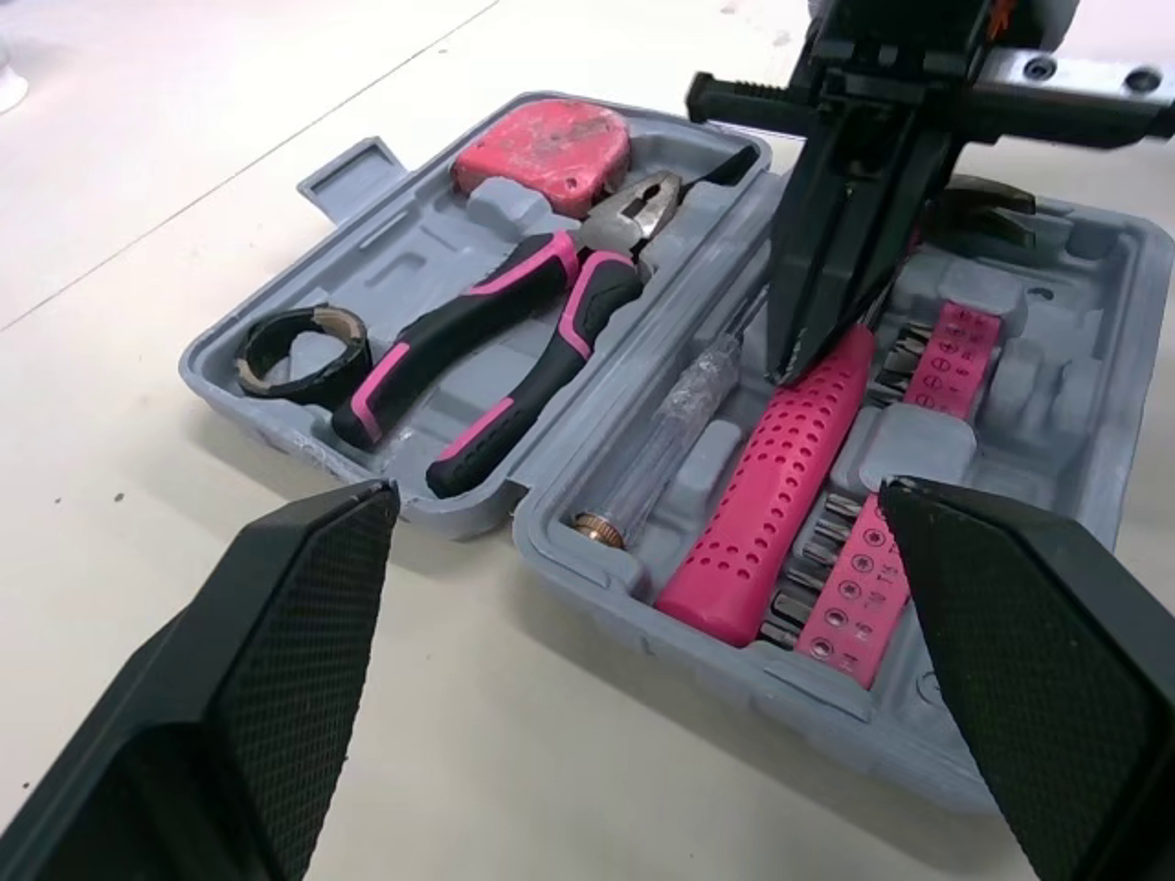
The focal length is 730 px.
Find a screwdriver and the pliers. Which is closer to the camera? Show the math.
Screwdriver: at (707, 380), depth ~ 20.2 cm
Pliers: at (593, 261), depth ~ 23.9 cm
Depths: 20.2 < 23.9
Answer: screwdriver
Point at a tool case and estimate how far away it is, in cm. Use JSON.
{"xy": [1074, 301], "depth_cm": 22.1}
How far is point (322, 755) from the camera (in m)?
0.076
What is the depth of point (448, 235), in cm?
27.4
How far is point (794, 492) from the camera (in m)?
0.173
